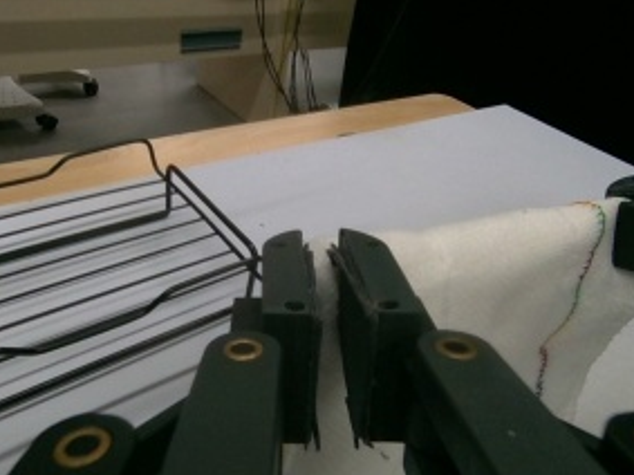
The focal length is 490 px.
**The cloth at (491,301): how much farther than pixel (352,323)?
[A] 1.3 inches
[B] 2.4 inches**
[B] 2.4 inches

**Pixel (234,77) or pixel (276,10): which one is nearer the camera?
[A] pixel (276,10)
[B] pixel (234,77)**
[A] pixel (276,10)

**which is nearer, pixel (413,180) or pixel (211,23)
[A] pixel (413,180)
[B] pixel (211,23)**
[A] pixel (413,180)

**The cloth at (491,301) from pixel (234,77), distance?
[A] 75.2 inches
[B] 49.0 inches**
[A] 75.2 inches

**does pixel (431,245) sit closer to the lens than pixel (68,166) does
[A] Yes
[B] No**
[A] Yes

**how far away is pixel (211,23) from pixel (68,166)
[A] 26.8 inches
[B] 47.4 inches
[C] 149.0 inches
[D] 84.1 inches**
[B] 47.4 inches

